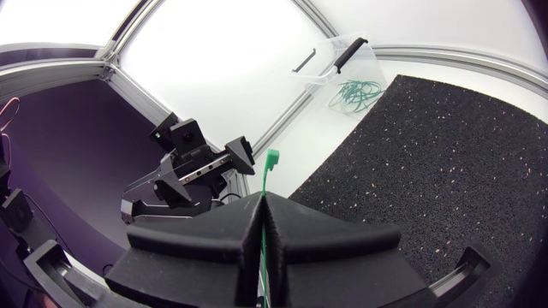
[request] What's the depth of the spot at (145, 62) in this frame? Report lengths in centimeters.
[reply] About 62.4 centimeters from the camera.
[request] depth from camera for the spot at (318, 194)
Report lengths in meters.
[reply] Approximately 0.422 meters.
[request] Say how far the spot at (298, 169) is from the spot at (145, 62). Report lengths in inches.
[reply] Just about 27.7 inches.
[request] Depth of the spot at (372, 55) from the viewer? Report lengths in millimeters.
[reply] Depth: 396 millimeters.
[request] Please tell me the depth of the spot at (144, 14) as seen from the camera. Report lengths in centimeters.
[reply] The camera is 51.3 centimeters from the spot at (144, 14).
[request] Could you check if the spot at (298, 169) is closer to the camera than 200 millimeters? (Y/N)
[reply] N
